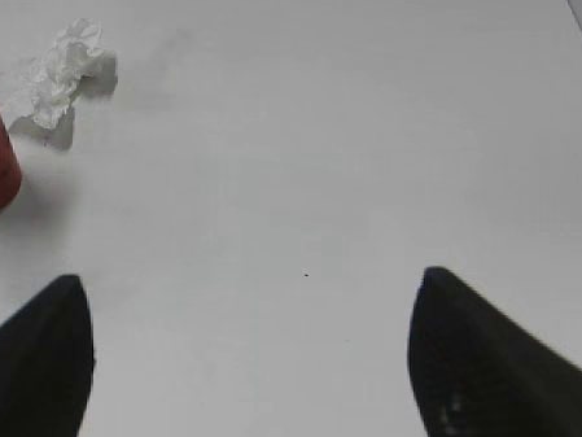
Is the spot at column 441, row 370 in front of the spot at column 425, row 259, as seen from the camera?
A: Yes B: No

A: Yes

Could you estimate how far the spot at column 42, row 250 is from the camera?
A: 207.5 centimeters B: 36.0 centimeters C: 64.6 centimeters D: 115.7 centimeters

B: 36.0 centimeters

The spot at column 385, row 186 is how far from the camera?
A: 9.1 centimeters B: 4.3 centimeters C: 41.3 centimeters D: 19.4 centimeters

C: 41.3 centimeters

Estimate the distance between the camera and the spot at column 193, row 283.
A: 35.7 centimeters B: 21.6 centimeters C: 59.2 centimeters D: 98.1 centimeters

A: 35.7 centimeters

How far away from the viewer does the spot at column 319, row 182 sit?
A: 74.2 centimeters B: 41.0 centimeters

B: 41.0 centimeters

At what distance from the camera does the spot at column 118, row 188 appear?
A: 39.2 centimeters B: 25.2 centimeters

A: 39.2 centimeters

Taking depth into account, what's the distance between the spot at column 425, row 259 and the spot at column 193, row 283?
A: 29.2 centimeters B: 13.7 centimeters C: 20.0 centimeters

B: 13.7 centimeters

